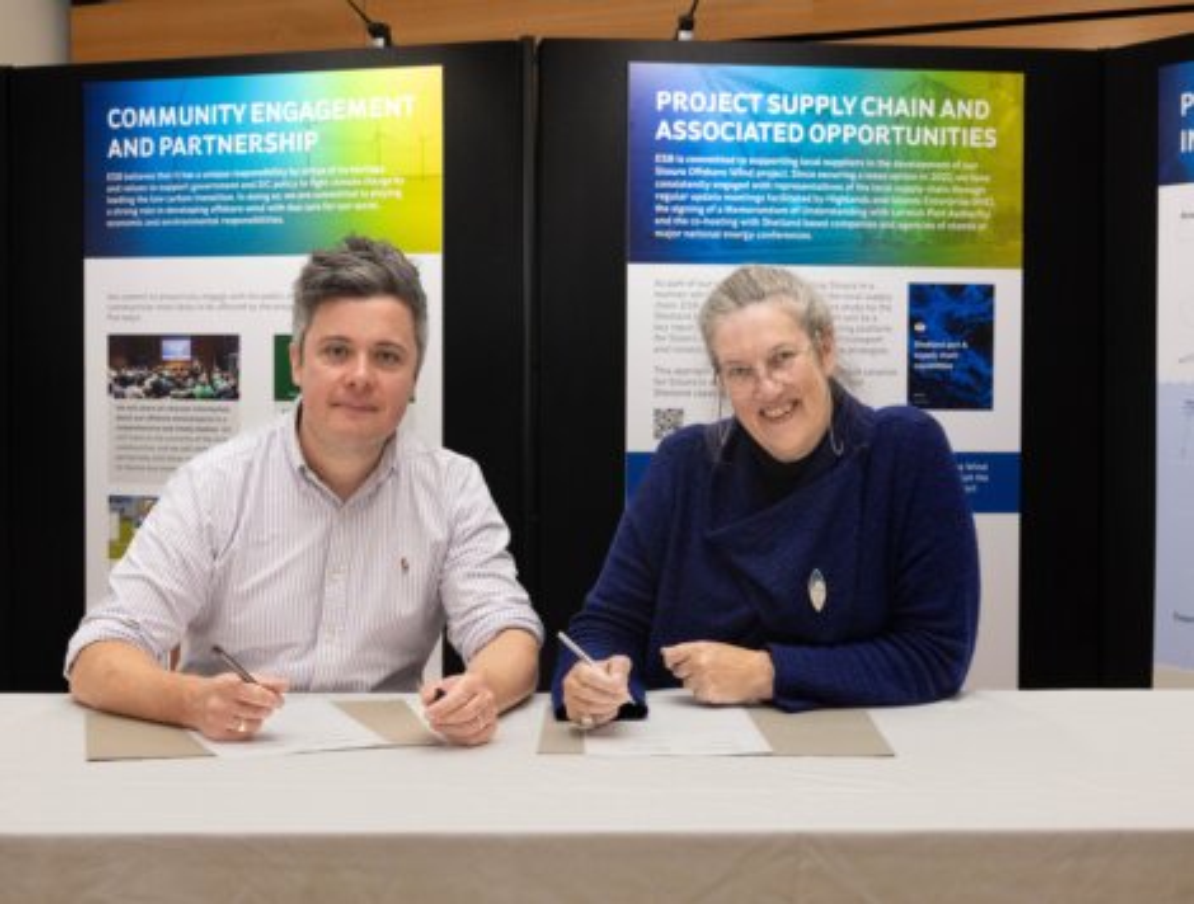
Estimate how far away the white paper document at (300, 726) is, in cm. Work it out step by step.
Edge pixels: (191, 735), (359, 722)
Real span ~ 20.2 cm
Span in pixels = sqrt((359 - 191)**2 + (735 - 722)**2) = 169 px
Focal length ~ 1270 px
Distance from the camera = focal length * real span / span in pixels = 1270 * 20.2 / 169 = 151.8 cm
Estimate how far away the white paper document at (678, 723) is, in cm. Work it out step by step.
Edge pixels: (584, 739), (767, 740)
Real span ~ 22.2 cm
Span in pixels = sqrt((767 - 584)**2 + (740 - 739)**2) = 183 px
Distance from the camera = focal length * real span / span in pixels = 1270 * 22.2 / 183 = 154.1 cm
